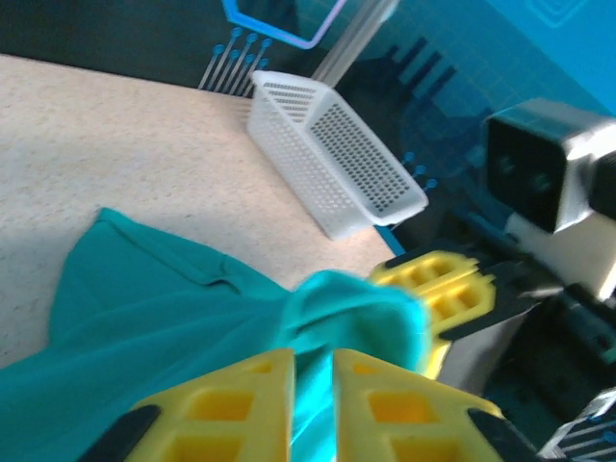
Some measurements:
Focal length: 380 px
1. If you measured from the camera, would the spot at pixel column 594, row 216 or the spot at pixel column 516, row 382 be closer?
the spot at pixel column 594, row 216
2. Please report the distance between the lens and the spot at pixel column 343, row 328.
around 125 millimetres
3. At what distance from the camera does the spot at pixel column 577, row 184 appear?
around 129 millimetres
4. Work out how far the spot at pixel column 343, row 328 is from the spot at pixel column 516, row 382.
around 95 millimetres
5. Where along the depth axis is the spot at pixel column 135, row 369, counting from the camera?
around 307 millimetres
